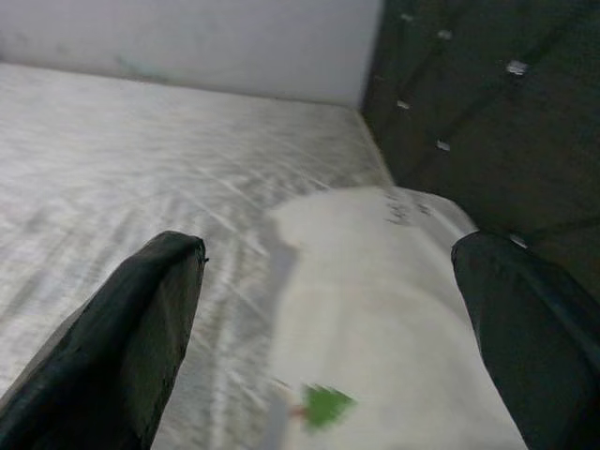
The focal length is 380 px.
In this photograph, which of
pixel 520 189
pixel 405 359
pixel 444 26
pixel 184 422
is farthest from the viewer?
pixel 444 26

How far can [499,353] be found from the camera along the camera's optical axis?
0.272 feet

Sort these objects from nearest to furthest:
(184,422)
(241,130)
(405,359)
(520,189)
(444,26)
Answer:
(405,359) → (184,422) → (520,189) → (444,26) → (241,130)

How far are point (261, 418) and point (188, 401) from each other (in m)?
0.087

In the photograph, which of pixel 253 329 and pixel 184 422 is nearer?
pixel 184 422

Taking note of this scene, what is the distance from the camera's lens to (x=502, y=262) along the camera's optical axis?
81mm

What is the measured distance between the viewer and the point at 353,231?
19.43 inches

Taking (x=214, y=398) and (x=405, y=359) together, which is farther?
(x=214, y=398)

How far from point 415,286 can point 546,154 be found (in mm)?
234

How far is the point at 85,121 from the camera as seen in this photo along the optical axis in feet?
3.209

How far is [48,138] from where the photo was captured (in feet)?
2.910

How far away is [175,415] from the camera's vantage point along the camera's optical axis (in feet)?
1.406

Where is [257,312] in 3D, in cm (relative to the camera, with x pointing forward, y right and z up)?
(56.6, -6.5, -13.4)

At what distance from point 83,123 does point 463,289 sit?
1088 millimetres

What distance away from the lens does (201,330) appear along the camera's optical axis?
524 millimetres

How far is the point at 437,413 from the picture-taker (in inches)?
11.93

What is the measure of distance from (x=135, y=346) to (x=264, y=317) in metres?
0.513

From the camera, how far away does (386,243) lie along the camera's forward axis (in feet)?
1.512

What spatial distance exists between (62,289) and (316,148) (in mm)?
685

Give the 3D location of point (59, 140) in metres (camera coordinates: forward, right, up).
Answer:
(0.889, -0.569, 0.194)

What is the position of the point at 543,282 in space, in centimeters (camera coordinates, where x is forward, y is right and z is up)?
(7.1, 4.6, -1.1)

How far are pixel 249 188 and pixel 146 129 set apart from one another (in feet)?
1.214

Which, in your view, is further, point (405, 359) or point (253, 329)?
point (253, 329)
